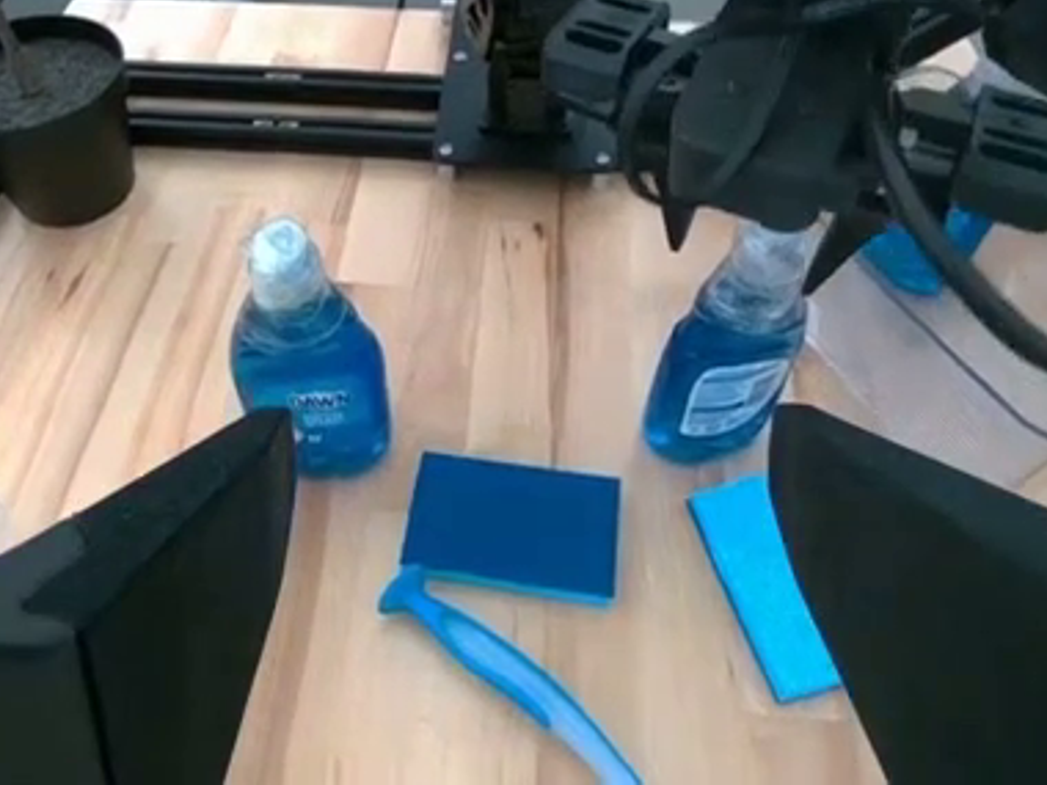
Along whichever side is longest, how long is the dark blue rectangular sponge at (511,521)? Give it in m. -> 0.103 m
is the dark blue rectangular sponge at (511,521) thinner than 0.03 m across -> No
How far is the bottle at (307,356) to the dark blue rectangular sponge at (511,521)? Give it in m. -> 0.137 m
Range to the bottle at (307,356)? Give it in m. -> 0.396 m
